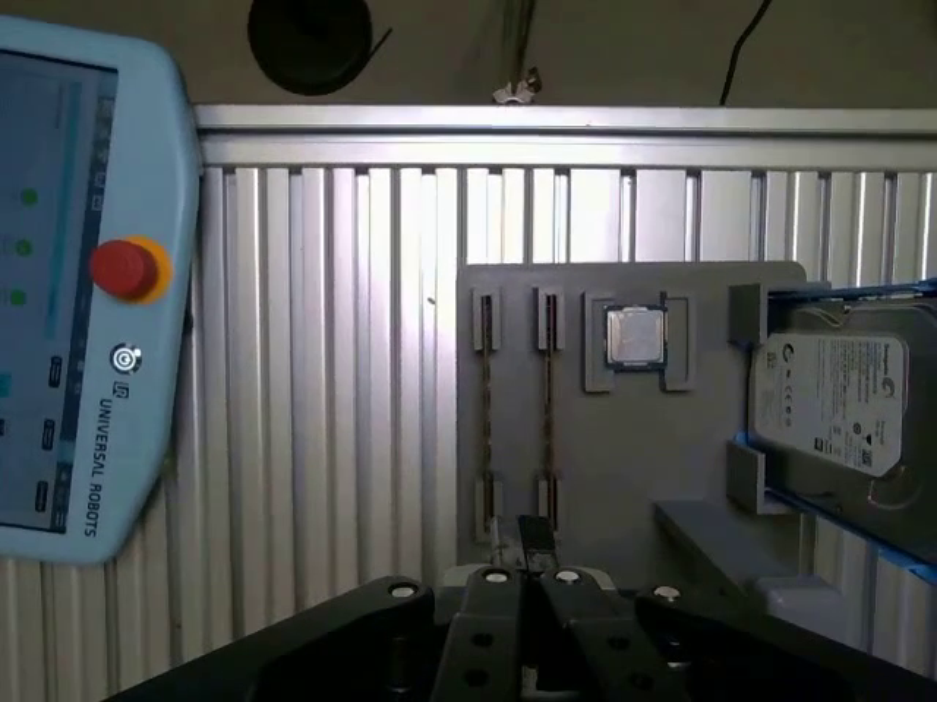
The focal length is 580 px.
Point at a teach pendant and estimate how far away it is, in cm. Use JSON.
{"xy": [73, 291], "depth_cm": 31.7}
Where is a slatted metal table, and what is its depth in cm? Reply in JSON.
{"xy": [337, 367], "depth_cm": 35.0}
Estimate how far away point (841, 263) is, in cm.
34.6
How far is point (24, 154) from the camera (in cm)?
31.1
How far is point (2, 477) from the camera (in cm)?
32.5
